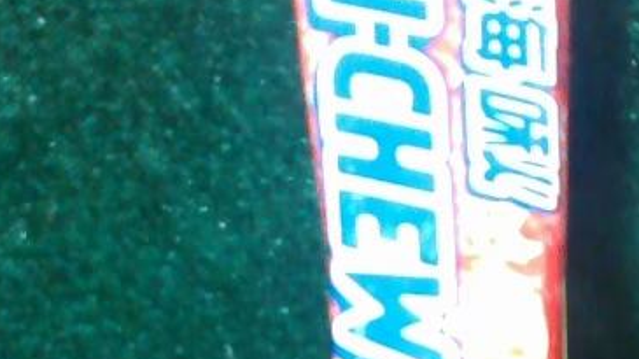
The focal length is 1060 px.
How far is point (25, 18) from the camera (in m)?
0.141
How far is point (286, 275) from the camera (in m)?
0.143
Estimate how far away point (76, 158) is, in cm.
14.3
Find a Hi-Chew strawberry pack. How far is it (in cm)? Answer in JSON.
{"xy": [435, 13], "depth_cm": 10.7}
